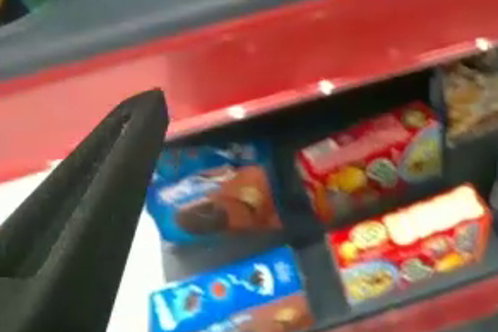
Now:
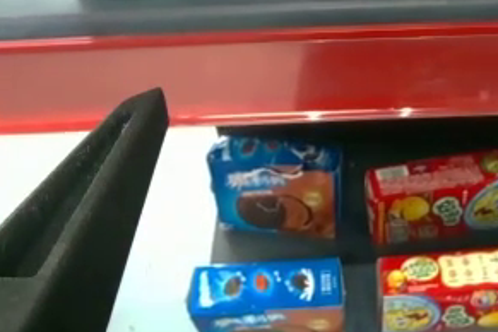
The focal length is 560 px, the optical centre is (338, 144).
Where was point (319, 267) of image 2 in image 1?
[271, 260]
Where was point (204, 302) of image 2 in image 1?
[167, 325]
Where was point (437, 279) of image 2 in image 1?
[387, 240]
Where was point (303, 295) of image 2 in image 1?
[264, 290]
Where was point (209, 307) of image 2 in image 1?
[173, 328]
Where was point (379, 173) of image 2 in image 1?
[307, 153]
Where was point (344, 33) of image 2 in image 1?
[232, 27]
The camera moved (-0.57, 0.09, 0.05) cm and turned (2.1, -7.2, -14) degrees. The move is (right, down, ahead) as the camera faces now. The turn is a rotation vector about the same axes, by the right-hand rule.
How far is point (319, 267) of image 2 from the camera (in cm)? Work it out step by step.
Match in image 1: (271, 260)
Lens distortion: small
Without the rotation = (271, 260) rotated by (-2.1, 7.2, 14) degrees = (312, 269)
Shift in x = 312 - 319 = -7 px, too small to triangulate
Depth ≈ 52.1 cm
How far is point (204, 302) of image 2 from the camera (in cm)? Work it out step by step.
Match in image 1: (167, 325)
Lens distortion: small
Without the rotation = (167, 325) rotated by (-2.1, 7.2, 14) degrees = (200, 304)
Shift in x = 200 - 204 = -4 px, too small to triangulate
Depth ≈ 50.4 cm
